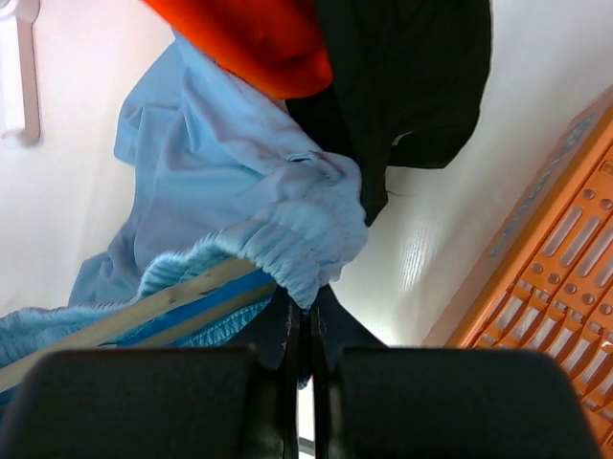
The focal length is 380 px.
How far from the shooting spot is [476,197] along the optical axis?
0.359 meters

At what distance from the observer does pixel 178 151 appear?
1.334ft

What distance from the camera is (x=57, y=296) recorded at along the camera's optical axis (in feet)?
1.512

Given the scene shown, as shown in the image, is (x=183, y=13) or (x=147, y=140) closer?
(x=183, y=13)

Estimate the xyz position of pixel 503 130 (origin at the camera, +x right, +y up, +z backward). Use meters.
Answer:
(0.184, 0.098, -0.354)

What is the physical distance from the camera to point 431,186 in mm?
368

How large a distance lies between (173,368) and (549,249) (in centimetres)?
37.3

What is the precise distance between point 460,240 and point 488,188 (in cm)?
5.6

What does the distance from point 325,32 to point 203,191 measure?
28.4cm

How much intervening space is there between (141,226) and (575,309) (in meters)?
0.431

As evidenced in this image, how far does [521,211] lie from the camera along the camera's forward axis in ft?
0.931

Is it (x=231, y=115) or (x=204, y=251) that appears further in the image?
(x=231, y=115)

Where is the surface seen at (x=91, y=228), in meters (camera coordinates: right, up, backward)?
(-0.266, 0.007, -0.453)

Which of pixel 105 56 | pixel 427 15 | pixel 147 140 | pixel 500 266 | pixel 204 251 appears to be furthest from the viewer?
pixel 105 56

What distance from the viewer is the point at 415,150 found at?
0.332 m

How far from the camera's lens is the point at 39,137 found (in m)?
0.470

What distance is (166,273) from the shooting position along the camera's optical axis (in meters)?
0.132

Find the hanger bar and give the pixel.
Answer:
(163,308)
